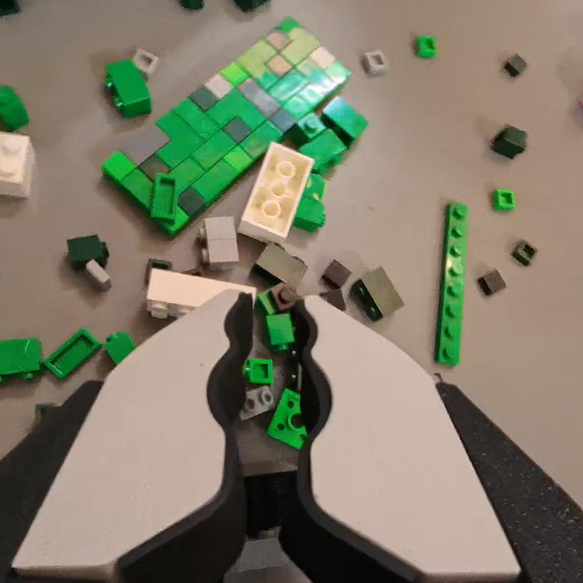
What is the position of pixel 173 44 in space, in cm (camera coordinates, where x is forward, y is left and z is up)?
(19.0, 4.5, 9.0)

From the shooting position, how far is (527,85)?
231mm

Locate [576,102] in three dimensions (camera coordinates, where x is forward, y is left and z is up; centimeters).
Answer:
(23.6, -12.7, 8.3)

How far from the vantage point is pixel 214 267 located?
164 millimetres

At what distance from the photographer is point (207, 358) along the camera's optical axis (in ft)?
0.324

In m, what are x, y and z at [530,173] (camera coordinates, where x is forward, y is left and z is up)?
(0.217, -0.099, 0.048)

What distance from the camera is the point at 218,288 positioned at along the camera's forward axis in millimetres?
150

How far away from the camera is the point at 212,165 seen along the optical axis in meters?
0.172

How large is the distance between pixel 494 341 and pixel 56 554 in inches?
6.60

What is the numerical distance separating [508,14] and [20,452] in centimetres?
26.4

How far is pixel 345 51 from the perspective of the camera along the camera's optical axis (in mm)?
211

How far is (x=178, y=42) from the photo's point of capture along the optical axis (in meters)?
0.191

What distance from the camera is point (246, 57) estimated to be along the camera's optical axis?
190 mm

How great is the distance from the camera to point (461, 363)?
18.2 centimetres
